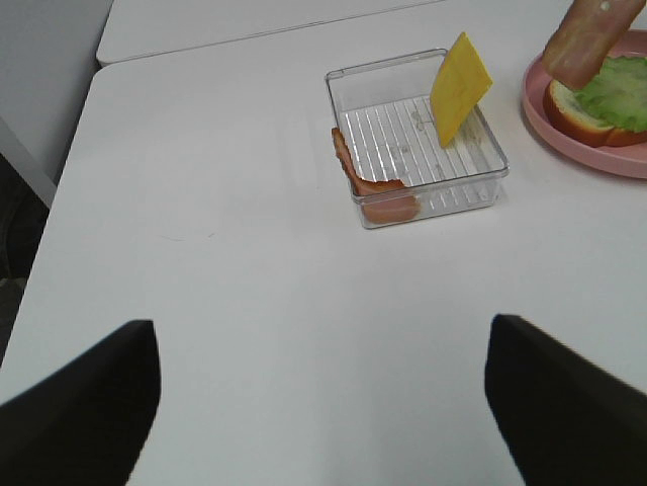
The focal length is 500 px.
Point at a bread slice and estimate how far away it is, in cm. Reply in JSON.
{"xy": [564, 113], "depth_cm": 47.6}
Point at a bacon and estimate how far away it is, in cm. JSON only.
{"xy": [593, 24], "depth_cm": 39.2}
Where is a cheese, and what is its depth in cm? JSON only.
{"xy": [461, 83], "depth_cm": 48.2}
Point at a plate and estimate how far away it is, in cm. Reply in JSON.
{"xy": [623, 161], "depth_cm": 42.7}
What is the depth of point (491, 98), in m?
0.54
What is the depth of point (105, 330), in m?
0.42
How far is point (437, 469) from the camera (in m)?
0.32
